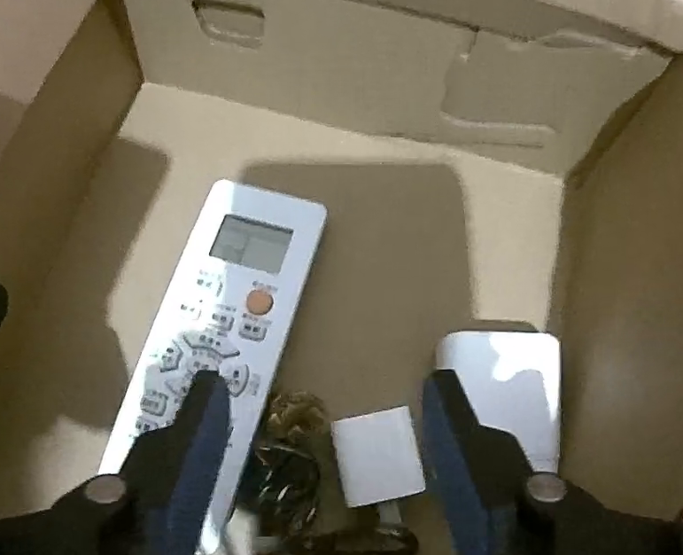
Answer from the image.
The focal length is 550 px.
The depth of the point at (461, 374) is 17.3 cm.
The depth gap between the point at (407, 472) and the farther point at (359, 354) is 3.7 cm.
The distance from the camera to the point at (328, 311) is 20.6 cm.
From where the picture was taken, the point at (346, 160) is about 22.6 cm away.
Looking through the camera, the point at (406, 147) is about 22.7 cm away.
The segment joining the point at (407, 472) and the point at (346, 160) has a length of 12.9 cm.
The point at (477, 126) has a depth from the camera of 20.7 cm.
